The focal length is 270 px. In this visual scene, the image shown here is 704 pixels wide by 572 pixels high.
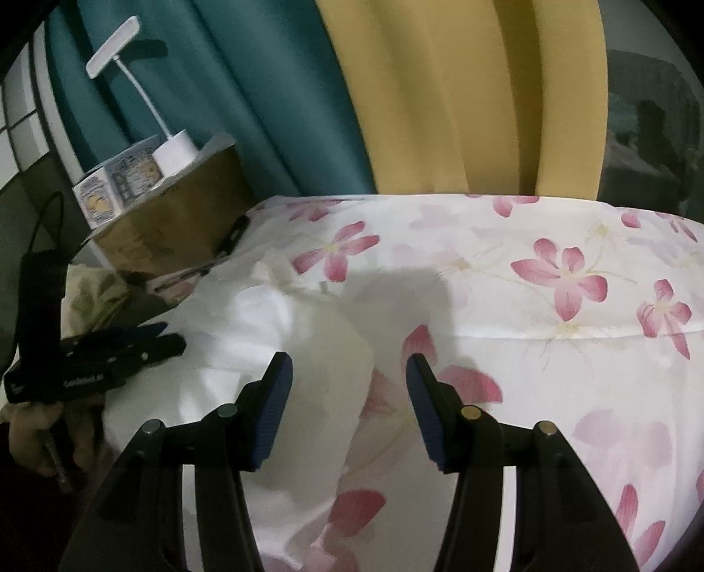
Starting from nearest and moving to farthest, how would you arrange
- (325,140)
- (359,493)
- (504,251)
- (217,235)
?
(359,493), (504,251), (325,140), (217,235)

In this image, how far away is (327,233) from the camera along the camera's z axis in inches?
13.00

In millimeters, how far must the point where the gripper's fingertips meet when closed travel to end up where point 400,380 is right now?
62

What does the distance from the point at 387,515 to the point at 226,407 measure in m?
0.114

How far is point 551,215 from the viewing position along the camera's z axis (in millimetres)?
253

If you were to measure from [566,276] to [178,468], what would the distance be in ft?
0.967

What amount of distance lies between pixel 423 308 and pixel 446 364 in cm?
5.5

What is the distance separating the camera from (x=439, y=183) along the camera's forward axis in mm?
317

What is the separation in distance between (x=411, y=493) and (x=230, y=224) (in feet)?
1.378

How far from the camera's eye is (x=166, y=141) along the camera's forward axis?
37.0 centimetres

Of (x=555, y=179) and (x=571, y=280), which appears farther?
(x=555, y=179)

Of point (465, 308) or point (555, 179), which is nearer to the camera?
point (465, 308)

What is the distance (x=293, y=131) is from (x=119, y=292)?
0.302 meters

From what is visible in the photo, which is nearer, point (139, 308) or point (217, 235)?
point (139, 308)

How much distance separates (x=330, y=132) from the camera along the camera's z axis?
30.8 centimetres

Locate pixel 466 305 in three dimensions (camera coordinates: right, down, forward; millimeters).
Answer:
(94, 11, 206)

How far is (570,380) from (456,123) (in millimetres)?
265

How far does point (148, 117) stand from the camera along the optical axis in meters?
0.330

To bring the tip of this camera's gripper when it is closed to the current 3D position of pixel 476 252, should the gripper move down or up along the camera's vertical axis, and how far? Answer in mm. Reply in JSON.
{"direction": "up", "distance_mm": 76}

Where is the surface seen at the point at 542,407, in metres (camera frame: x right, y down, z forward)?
(0.124, 0.074, 0.130)

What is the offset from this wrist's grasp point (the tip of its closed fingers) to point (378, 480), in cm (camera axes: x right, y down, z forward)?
(1.5, 7.5, 0.2)

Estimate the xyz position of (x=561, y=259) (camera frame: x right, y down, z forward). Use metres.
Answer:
(0.209, -0.032, 0.206)

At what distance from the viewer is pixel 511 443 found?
6.5 cm

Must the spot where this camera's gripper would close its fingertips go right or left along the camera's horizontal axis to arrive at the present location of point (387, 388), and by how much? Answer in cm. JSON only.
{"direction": "right", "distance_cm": 2.4}

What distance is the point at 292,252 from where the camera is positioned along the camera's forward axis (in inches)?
12.58

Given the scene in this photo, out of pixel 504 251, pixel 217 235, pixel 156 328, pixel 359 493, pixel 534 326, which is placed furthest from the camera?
pixel 217 235

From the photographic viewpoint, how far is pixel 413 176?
1.058 ft
